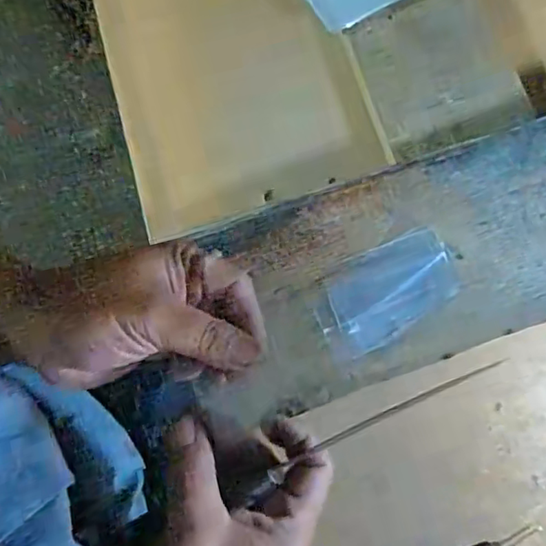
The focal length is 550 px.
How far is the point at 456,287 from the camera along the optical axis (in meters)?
0.476

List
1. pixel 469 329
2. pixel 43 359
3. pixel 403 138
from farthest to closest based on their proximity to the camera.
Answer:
pixel 403 138, pixel 469 329, pixel 43 359

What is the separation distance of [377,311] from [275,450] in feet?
0.637

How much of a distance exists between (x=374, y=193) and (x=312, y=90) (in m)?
0.133

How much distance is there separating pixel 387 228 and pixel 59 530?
32.7 centimetres

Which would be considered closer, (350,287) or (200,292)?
(200,292)

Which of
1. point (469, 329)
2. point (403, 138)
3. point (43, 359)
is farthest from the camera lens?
point (403, 138)

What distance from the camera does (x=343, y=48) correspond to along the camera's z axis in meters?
0.540

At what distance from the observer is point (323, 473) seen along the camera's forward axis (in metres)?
0.315

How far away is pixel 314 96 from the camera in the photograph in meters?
0.542

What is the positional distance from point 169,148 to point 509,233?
0.334 metres

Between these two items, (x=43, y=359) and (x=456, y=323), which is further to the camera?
(x=456, y=323)

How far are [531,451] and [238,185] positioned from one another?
0.371 meters

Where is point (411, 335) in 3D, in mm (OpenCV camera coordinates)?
(121, 53, 475)

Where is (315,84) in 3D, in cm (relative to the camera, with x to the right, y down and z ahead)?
(4.3, -19.1, 54.2)

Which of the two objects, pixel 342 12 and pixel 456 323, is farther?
pixel 342 12

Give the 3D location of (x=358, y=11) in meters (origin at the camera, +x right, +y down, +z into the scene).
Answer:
(0.087, -0.266, 0.534)

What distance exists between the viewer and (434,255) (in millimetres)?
479

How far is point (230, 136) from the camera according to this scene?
54.8cm

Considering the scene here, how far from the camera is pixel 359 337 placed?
478mm

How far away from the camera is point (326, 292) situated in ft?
1.580

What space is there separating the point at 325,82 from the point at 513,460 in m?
0.401

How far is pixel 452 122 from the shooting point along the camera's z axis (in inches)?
20.60
